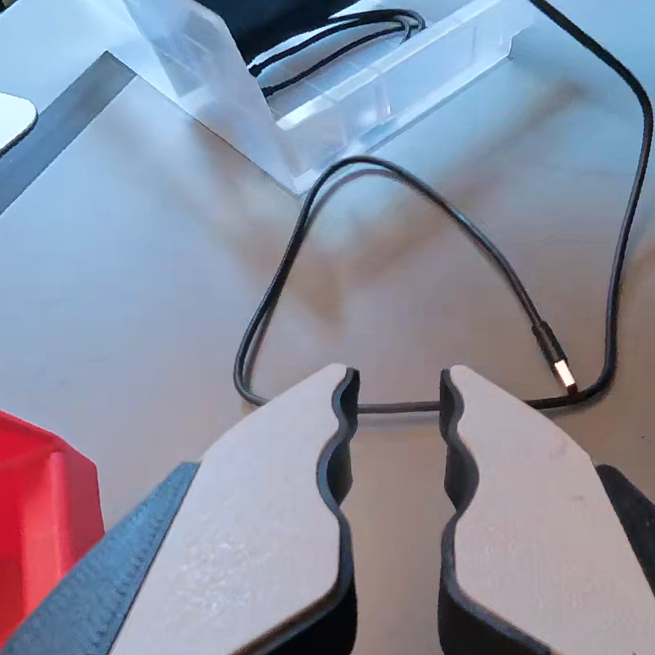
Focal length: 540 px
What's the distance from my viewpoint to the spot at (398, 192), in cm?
Close to 33 cm.
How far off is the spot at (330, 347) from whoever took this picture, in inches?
Roughly 11 in from the viewpoint.
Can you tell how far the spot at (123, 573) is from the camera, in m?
It's 0.07 m away.
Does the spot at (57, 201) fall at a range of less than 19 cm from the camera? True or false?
false
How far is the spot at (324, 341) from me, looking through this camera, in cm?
Somewhere near 27 cm.
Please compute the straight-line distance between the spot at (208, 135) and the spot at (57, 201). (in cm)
It's about 11 cm.
